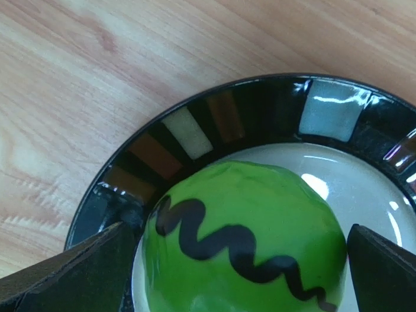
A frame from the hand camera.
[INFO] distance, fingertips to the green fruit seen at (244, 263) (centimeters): 3.4
